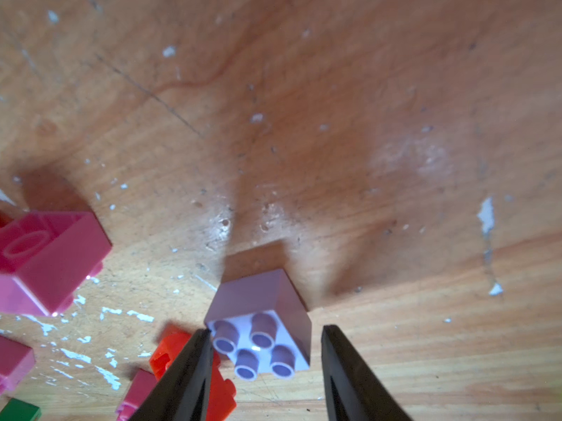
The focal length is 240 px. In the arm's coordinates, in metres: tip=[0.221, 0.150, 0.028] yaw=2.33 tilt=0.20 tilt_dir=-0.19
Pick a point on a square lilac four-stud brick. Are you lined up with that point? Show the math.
Square lilac four-stud brick: pixel (258, 310)
Where the gripper would land: (268, 339)
Gap right in the picture ≈ -0.004 m
Gap up in the picture ≈ 0.020 m
Picture right, in the arm's axes = (cos(yaw), sin(yaw)) = (cos(2.33), sin(2.33)) = (-0.688, 0.725)
Picture up, in the arm's axes = (-sin(yaw), cos(yaw)) = (-0.725, -0.688)
Move = gap right · picture right + gap up · picture up = -0.004 · (-0.688, 0.725) + 0.020 · (-0.725, -0.688) = (-0.012, -0.017) m
New position = tip + move = (0.221, 0.150) + (-0.012, -0.017) = (0.209, 0.133) m
Length of the move = √((-0.012)² + (-0.017)²) = 0.021 m
Lined up (within 0.02 m)? 0.021 ≥ 0.02, so no
